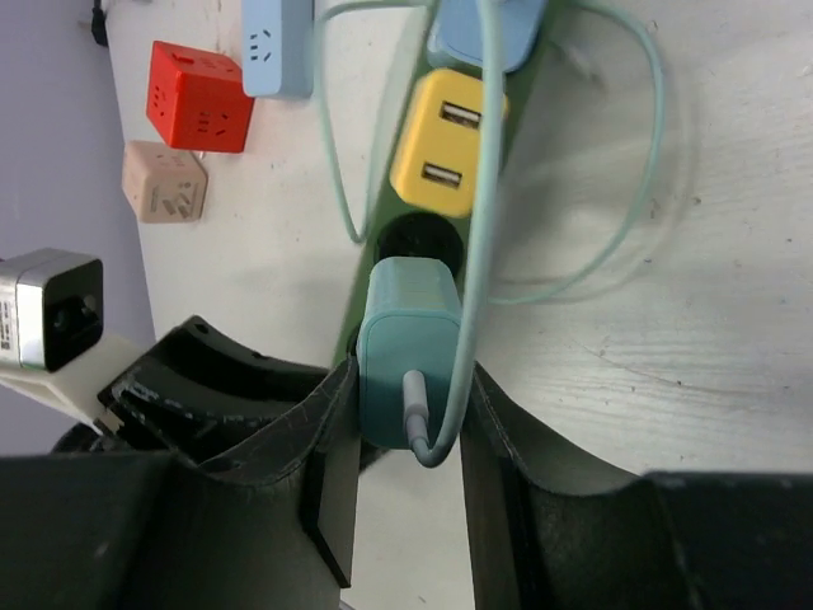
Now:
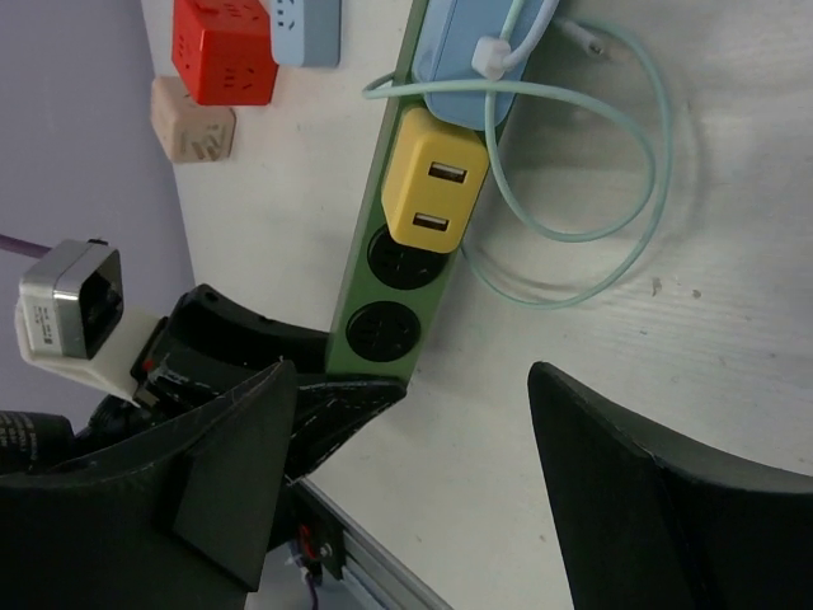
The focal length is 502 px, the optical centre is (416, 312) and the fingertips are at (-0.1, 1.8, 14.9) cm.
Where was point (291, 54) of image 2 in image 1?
[266, 84]
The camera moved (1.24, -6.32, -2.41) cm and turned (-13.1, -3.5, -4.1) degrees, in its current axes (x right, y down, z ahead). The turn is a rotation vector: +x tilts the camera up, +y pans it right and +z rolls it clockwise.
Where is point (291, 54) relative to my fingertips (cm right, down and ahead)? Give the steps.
Same point in image 1: (266, 84)
Lens distortion: small
Corrected for the turn = (266, 84) rotated by (13.1, 3.5, 4.1) degrees = (302, -79)
Parallax in y = -79 - 54 = -133 px
Pixels from centre = -79 - 312 = -391 px
Depth = (focal length * move down - pixels from centre * move ahead) / parallax = (502 * (-6.32) - (-391) * (-2.41)) / (-133) = (-3172.64 - 942.31) / (-133) = -4114.95 / (-133) = 30.9 cm
Right of the camera ≈ -7.8 cm
Down from the camera ≈ -16.1 cm
Offset = (right, down, depth) - fingertips = (-7.8, -16.1, 30.9) - (-0.1, 1.8, 14.9) = (-7.7, -17.9, 16.0) cm
Would closing now pinch that exact spot? no
